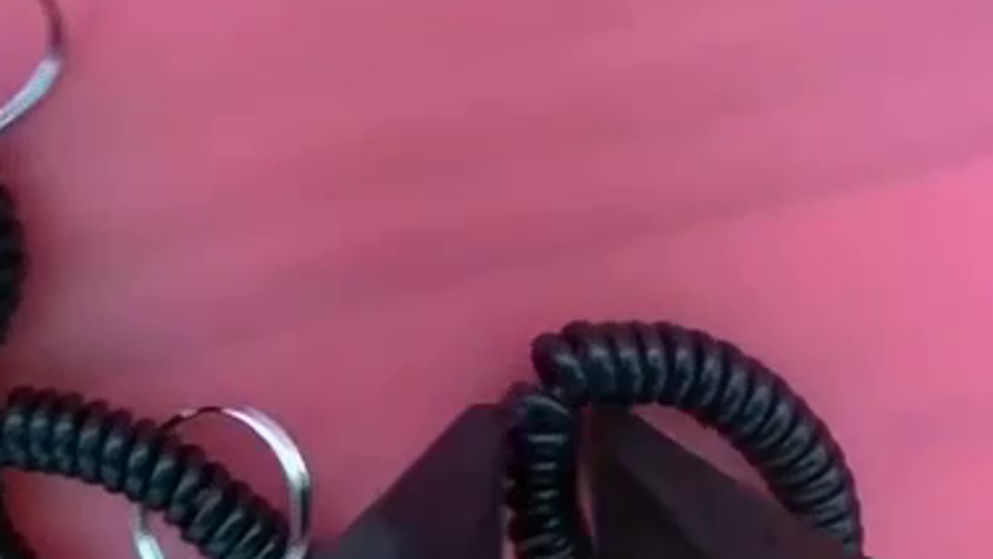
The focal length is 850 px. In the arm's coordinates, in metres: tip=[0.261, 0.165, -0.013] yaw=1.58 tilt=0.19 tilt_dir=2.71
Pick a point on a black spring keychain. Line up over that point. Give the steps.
Black spring keychain: pixel (702, 413)
Going straight down, the gripper lands at: (550, 449)
Offset right in the picture ≈ 0.018 m
Offset up in the picture ≈ 0.007 m
Picture right, in the arm's axes = (cos(yaw), sin(yaw)) = (cos(1.58), sin(1.58)) = (-0.009, 1.000)
Picture up, in the arm's axes = (-sin(yaw), cos(yaw)) = (-1.000, -0.009)
Move = offset right · picture right + offset up · picture up = 0.018 · (-0.009, 1.000) + 0.007 · (-1.000, -0.009) = (-0.007, 0.018) m
New position = tip + move = (0.261, 0.165) + (-0.007, 0.018) = (0.254, 0.183) m
Distance to move = √((-0.007)² + 0.018²) = 0.019 m
Already lined up (within 0.02 m)? 0.019 < 0.02, so yes
